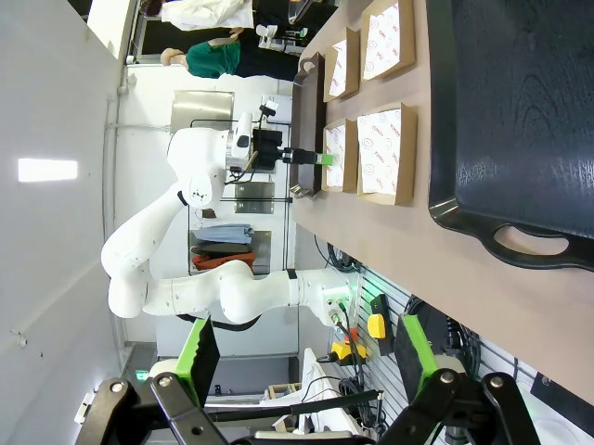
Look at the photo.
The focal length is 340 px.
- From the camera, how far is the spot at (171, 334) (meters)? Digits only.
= 4.3
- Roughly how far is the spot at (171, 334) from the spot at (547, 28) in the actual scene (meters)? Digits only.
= 4.8
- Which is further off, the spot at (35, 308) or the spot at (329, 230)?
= spot at (35, 308)
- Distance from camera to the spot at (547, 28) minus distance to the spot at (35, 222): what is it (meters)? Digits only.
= -1.8
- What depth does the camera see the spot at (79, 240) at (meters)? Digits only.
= 2.9
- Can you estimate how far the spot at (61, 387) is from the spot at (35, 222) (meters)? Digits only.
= 1.5
